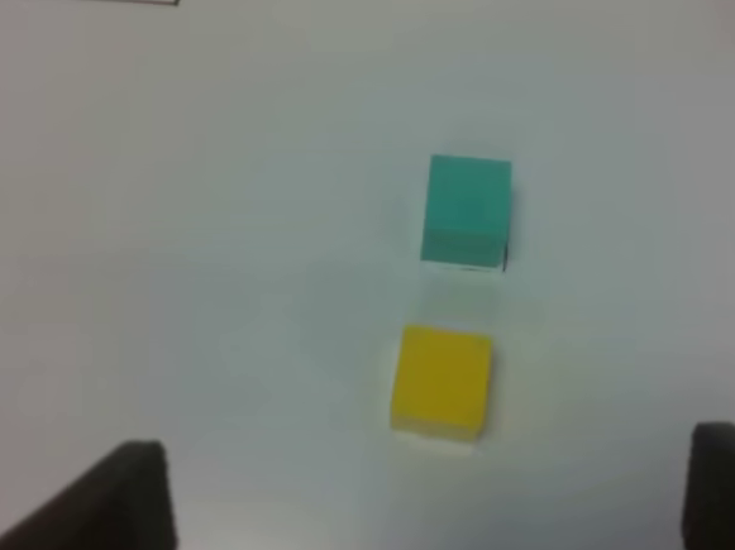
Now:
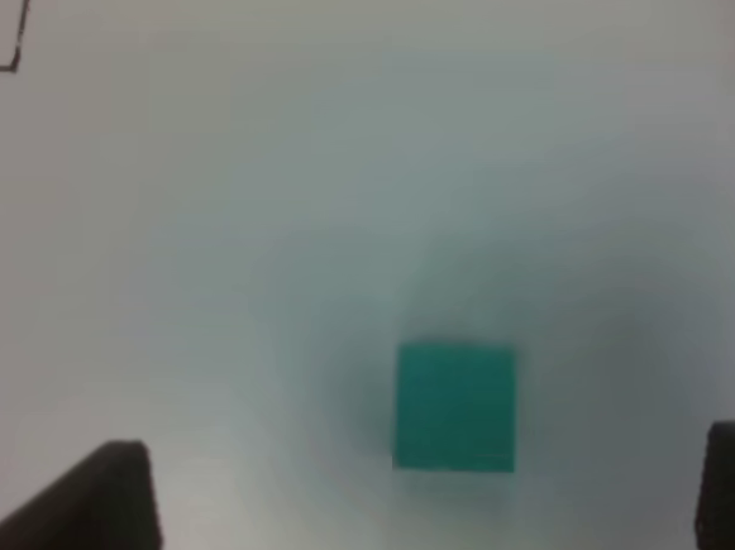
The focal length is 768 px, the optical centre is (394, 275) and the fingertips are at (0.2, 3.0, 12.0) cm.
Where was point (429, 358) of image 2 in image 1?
[452, 164]
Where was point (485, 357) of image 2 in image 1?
[490, 166]
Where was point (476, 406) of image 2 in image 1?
[482, 197]
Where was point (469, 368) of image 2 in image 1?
[479, 172]
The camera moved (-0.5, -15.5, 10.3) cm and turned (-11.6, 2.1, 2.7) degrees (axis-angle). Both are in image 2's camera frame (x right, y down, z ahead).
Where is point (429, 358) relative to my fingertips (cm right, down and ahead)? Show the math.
In image 1: (452, 164)
Lens distortion: small
Without the rotation = (452, 164) rotated by (11.6, -2.1, -2.7) degrees = (417, -4)
Shift in y = -4 − 358 = -362 px
Pixels from centre = -4 − 275 = -279 px
Depth = (focal length × move down − pixels from centre × move ahead) / shift = (768 × (-15.5) − (-279) × 10.3) / (-362) = (-11904 − (-2873.7)) / (-362) = -9030.3 / (-362) = 24.9 cm
Right of the camera = (x − centre x) × depth / focal length = (429 − 394) × 24.9 / 768 = 1.1 cm
Down from the camera = (y − centre y) × depth / focal length = (358 − 275) × 24.9 / 768 = 2.7 cm
From the fingertips = (right, down, depth) − fingertips = (1.1, 2.7, 24.9) − (0.2, 3.0, 12.0) = (0.9, -0.3, 12.9) cm
Between the fingers? no
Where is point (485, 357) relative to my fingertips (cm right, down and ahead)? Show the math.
In image 1: (490, 166)
Lens distortion: small
Without the rotation = (490, 166) rotated by (11.6, -2.1, -2.7) degrees = (456, -3)
Shift in y = -3 − 357 = -360 px
Pixels from centre = -3 − 275 = -278 px
Depth = (focal length × move down − pixels from centre × move ahead) / shift = (768 × (-15.5) − (-278) × 10.3) / (-360) = (-11904 − (-2863.4)) / (-360) = -9040.6 / (-360) = 25.1 cm
Right of the camera = (x − centre x) × depth / focal length = (485 − 394) × 25.1 / 768 = 3.0 cm
Down from the camera = (y − centre y) × depth / focal length = (357 − 275) × 25.1 / 768 = 2.7 cm
From the fingertips = (right, down, depth) − fingertips = (3.0, 2.7, 25.1) − (0.2, 3.0, 12.0) = (2.8, -0.3, 13.1) cm
Between the fingers? no
